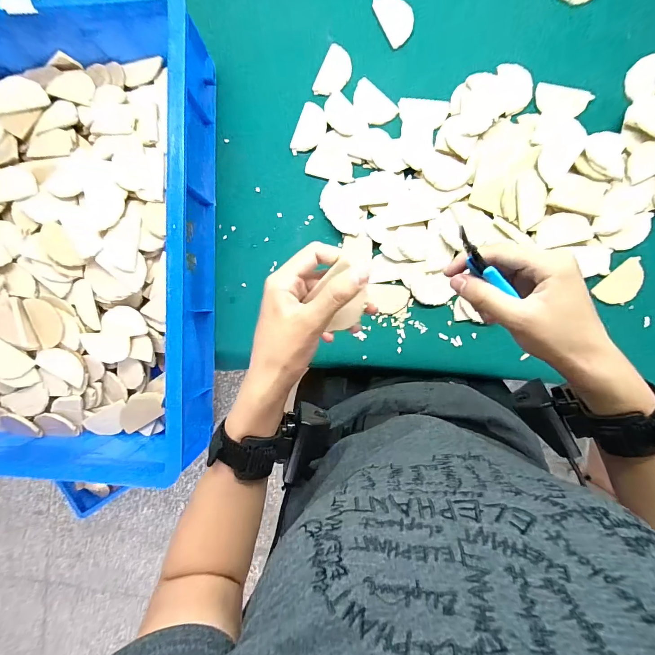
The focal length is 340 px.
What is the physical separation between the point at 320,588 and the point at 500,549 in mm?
89

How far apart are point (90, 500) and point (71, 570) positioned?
352 mm

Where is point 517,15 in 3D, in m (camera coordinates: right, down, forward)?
(0.264, -0.434, 0.470)

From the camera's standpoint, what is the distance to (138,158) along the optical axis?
1.442 ft

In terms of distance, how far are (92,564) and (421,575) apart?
72.67 inches

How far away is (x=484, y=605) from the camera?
0.489ft

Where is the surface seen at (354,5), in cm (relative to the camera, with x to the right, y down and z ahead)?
(3.9, -46.1, 48.4)

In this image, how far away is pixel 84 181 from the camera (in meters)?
0.433

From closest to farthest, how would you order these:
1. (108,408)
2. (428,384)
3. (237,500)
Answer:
(237,500) < (428,384) < (108,408)

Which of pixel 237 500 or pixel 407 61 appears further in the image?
pixel 407 61

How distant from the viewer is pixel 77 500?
1.318 meters

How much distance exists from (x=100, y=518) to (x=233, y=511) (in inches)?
60.27

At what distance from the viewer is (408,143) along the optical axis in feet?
1.565

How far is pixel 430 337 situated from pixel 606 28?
48.3 cm

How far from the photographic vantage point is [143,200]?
17.11 inches

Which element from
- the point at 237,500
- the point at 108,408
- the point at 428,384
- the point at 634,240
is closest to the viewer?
the point at 237,500

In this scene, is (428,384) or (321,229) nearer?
(428,384)

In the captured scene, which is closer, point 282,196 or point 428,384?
point 428,384

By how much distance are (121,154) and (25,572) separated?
1.985m

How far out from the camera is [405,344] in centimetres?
49.7

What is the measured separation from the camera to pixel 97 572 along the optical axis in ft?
4.650

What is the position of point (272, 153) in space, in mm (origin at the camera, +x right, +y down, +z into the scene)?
(-83, -262, 510)

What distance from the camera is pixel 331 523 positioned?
187 mm
